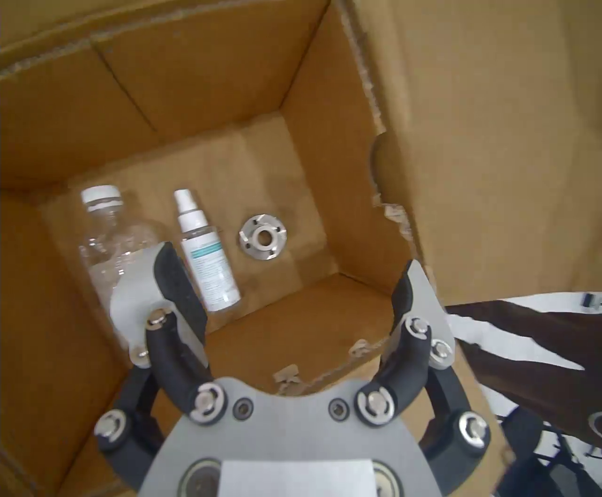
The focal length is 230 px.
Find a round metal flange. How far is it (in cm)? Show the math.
Position in the image: (263, 236)
Opposite edges: (244, 223), (282, 250)
Size in the image = √((282 − 244)² + (250 − 223)²) = 47 px
True size ≈ 5.6 cm
Distance from the camera = focal length × true size / size in the image = 230 × 5.6 / 47 = 27.4 cm
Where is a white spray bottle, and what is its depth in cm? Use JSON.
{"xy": [208, 253], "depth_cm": 23.7}
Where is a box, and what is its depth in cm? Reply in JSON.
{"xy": [188, 71], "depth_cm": 15.2}
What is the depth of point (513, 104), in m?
0.115
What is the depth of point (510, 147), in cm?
12.3
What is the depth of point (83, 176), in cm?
22.3
